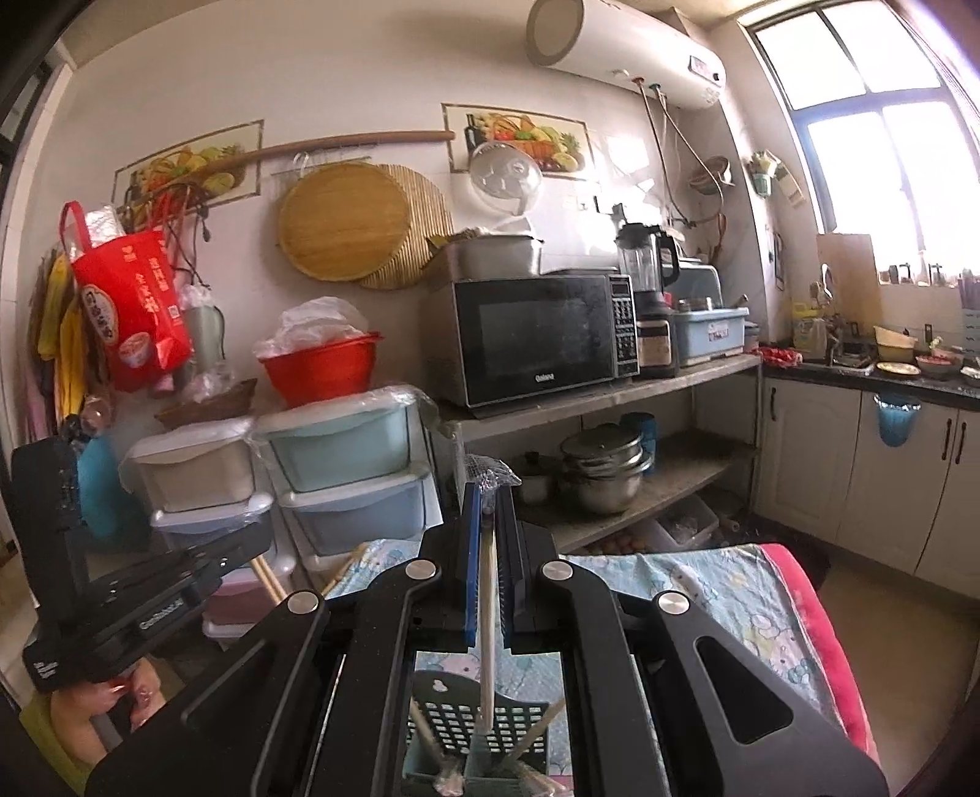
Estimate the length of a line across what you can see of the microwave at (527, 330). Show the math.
Physical size ≈ 25.6 cm
Edge pixels: (524, 278), (533, 396)
Size in the image = sqrt((533 - 524)^2 + (396 - 278)^2) = 118 px
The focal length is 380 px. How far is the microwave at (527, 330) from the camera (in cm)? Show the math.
Depth = focal length * physical size / size in the image = 380 * 25.6 / 118 = 82.4 cm
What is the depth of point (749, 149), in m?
1.144
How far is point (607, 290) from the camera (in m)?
0.858
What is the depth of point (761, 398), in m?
1.144
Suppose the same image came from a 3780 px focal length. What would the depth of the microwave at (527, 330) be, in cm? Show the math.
Depth = focal length * physical size / size in the image = 3780 * 25.6 / 118 = 820.1 cm
